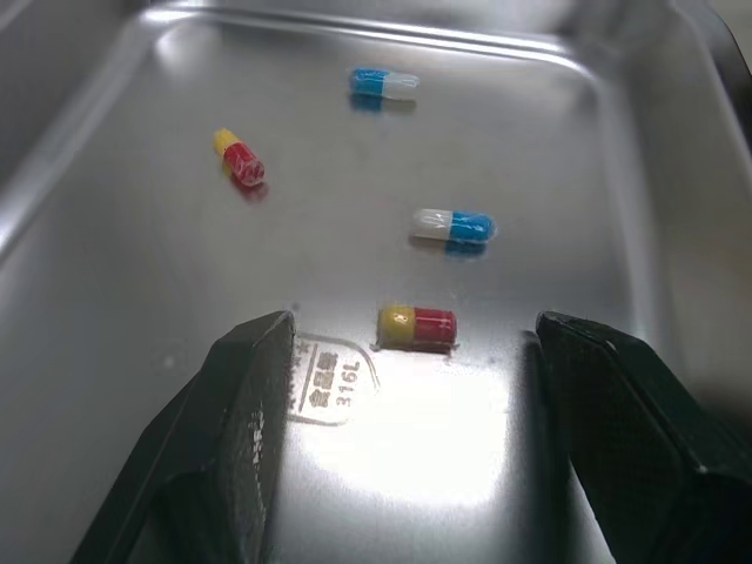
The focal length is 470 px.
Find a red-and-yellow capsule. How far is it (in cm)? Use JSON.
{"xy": [416, 324], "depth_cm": 10.0}
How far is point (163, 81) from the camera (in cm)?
14.6
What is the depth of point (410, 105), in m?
0.146
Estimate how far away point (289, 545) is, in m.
0.079
